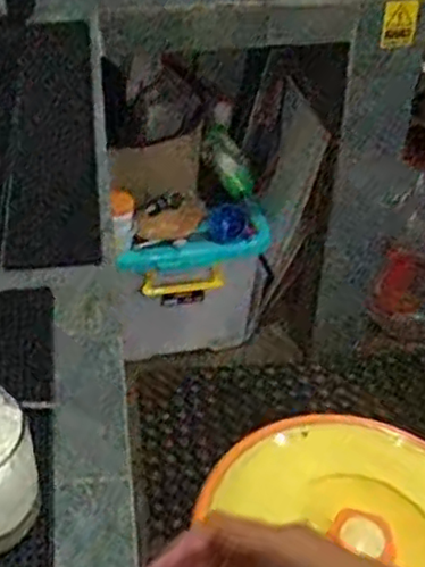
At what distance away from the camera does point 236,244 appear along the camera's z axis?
1807 mm

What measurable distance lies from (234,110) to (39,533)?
1.303 meters

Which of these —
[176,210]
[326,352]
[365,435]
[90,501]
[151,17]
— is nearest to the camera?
[90,501]

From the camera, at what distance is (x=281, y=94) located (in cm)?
160.1

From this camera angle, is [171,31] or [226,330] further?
[226,330]

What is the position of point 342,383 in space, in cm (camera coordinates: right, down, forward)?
(32.6, 25.1, 194.7)

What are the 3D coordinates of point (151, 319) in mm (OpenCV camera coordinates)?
(-151, 88, 1837)

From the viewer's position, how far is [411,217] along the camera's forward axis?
1.790 m

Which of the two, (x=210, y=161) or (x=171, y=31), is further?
(x=210, y=161)

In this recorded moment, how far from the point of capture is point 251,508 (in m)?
0.749

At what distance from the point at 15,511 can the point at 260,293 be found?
54.99 inches

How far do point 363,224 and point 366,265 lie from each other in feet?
0.326

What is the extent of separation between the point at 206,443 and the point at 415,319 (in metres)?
0.601

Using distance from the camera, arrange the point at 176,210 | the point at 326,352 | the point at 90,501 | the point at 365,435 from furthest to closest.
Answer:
the point at 326,352 → the point at 176,210 → the point at 365,435 → the point at 90,501

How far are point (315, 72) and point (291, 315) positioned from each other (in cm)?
65.6

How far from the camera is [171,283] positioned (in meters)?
1.796

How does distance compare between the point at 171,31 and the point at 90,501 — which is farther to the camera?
the point at 171,31

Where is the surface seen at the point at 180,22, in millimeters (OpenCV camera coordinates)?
(-67, -535, 1506)

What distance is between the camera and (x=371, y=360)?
195.7 centimetres

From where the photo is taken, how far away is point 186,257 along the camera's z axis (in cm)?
177.0

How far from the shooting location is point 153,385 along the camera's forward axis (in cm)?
182.9

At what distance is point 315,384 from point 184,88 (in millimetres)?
822

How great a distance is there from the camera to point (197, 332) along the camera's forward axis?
1884 millimetres
